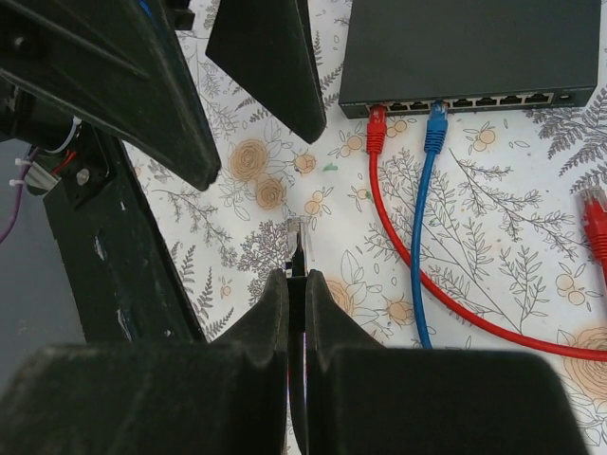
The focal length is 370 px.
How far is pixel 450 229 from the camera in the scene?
0.253 meters

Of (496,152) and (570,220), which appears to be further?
(496,152)

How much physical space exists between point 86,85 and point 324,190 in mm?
198

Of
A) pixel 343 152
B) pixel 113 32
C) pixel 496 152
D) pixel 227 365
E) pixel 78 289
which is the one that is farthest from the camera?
pixel 78 289

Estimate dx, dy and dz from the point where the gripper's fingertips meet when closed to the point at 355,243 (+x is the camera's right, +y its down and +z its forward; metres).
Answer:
(0.040, -0.011, 0.130)

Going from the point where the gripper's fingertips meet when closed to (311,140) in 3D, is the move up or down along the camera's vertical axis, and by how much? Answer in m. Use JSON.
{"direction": "up", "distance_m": 0.062}

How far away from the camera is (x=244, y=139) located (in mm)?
340

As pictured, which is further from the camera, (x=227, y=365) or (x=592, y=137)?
(x=592, y=137)

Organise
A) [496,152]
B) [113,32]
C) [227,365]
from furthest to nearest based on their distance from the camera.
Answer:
[496,152]
[113,32]
[227,365]

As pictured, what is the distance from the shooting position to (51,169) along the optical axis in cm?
45.1

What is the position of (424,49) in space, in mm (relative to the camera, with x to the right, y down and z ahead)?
(84, -127, 257)

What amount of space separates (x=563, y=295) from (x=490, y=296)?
0.039 meters

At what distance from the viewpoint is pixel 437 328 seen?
245mm

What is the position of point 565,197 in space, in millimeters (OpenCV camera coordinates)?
(162, -21, 228)

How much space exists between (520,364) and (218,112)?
364mm

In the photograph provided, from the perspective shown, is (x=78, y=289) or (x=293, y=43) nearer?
(x=293, y=43)

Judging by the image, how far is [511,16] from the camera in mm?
237

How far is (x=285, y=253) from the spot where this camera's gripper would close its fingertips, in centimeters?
15.2

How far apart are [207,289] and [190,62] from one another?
0.240 metres

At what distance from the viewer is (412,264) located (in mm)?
247

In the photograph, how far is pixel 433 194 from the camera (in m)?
0.262

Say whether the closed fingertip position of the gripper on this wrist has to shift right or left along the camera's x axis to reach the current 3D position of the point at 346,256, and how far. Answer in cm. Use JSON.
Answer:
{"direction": "right", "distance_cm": 3.3}

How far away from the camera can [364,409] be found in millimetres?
31

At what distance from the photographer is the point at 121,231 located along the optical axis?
386 millimetres

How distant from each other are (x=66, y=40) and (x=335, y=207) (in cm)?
20.6

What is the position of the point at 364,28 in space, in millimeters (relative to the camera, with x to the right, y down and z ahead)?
(46, -154, 280)
